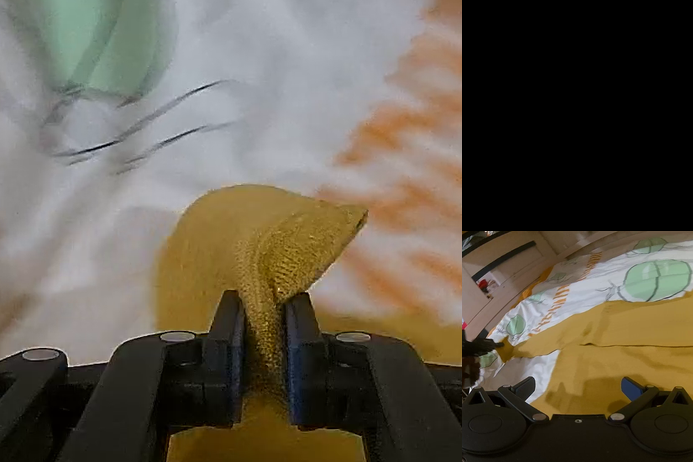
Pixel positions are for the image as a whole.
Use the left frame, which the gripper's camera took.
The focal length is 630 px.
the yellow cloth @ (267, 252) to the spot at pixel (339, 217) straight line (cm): 2.0
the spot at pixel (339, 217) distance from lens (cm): 14.3
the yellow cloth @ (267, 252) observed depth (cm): 13.6
